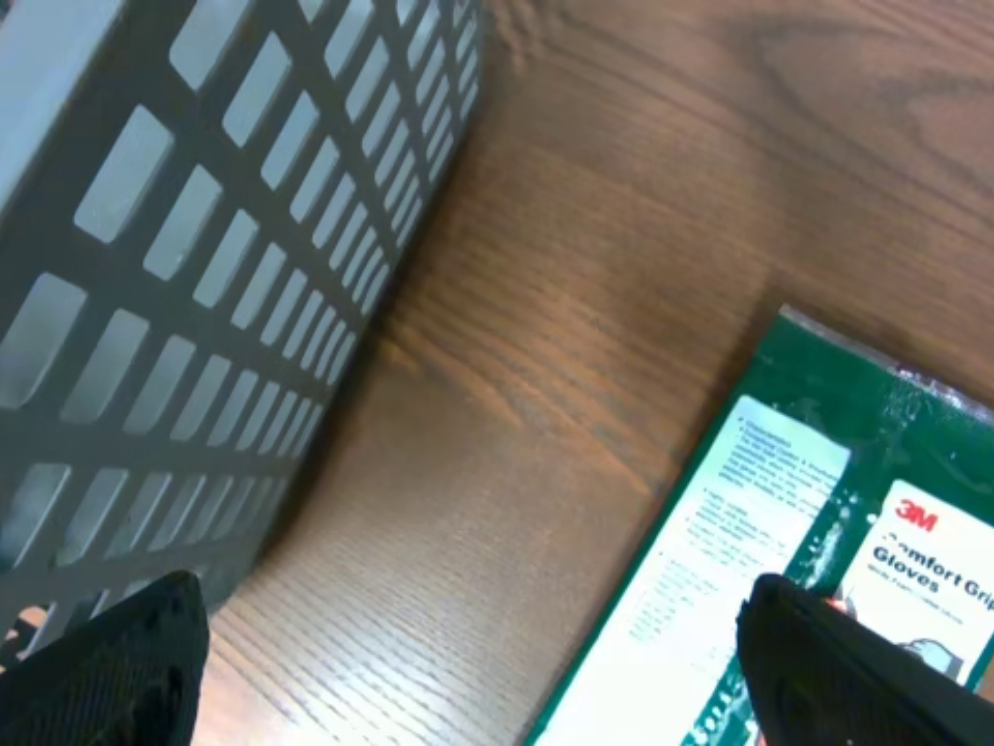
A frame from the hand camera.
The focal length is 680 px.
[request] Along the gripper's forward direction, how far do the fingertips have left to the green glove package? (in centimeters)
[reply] ~16.1 centimetres.
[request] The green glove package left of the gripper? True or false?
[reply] False.
